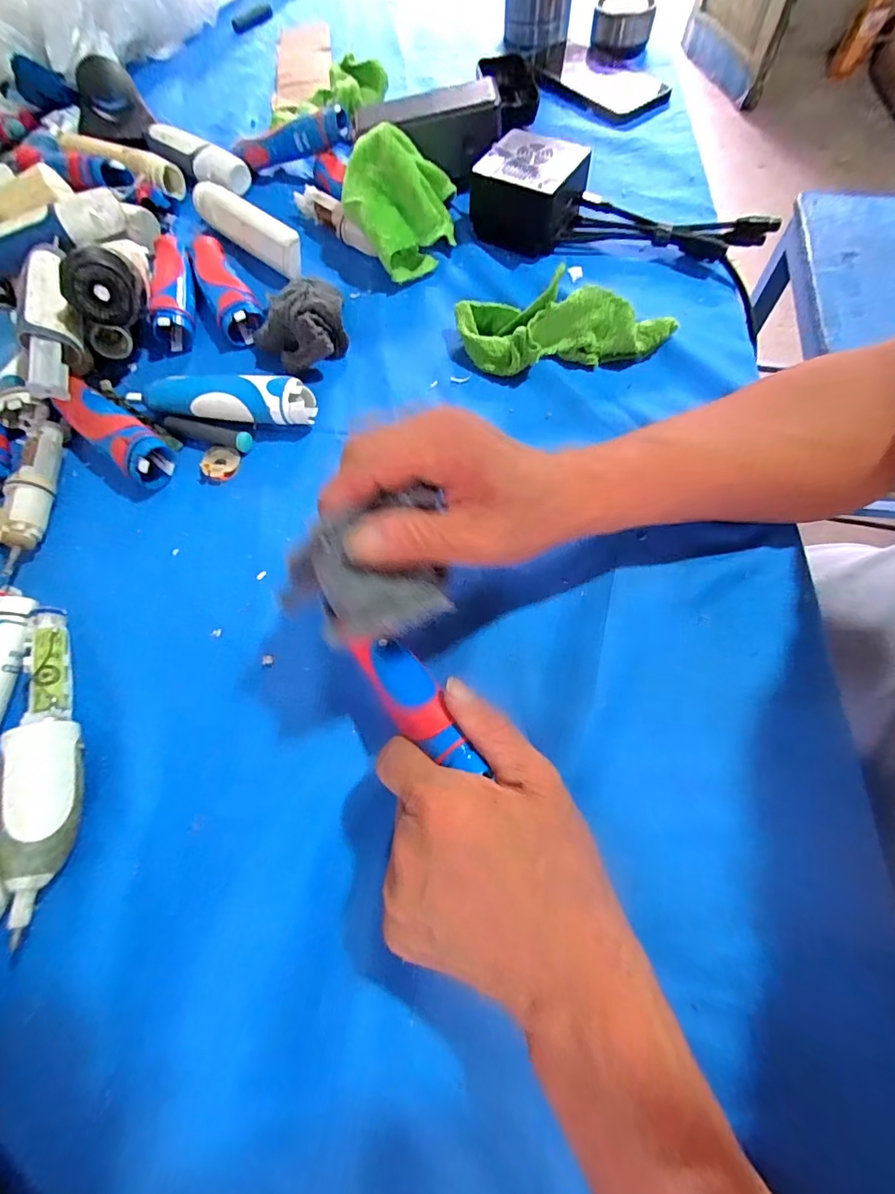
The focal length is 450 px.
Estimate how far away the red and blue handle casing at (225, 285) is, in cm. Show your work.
Opposite edges: (194, 238), (253, 342)
Real span ~ 10.1 cm
Apparent span = sqrt((253 - 194)**2 + (342 - 238)**2) = 120 px
Distance = focal length * real span / apparent span = 450 * 10.1 / 120 = 37.9 cm
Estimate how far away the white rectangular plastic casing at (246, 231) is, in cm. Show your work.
Opposite edges: (192, 191), (301, 262)
Real span ~ 11.7 cm
Apparent span = sqrt((301 - 192)**2 + (262 - 191)**2) = 130 px
Distance = focal length * real span / apparent span = 450 * 11.7 / 130 = 40.5 cm
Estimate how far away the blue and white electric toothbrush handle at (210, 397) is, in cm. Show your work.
Opposite edges: (126, 395), (316, 402)
Real span ~ 13.9 cm
Apparent span = sqrt((316 - 126)**2 + (402 - 395)**2) = 190 px
Distance = focal length * real span / apparent span = 450 * 13.9 / 190 = 32.9 cm
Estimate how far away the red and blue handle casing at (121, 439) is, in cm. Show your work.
Opposite edges: (69, 392), (171, 477)
Real span ~ 9.6 cm
Apparent span = sqrt((171 - 69)**2 + (477 - 392)**2) = 133 px
Distance = focal length * real span / apparent span = 450 * 9.6 / 133 = 32.5 cm
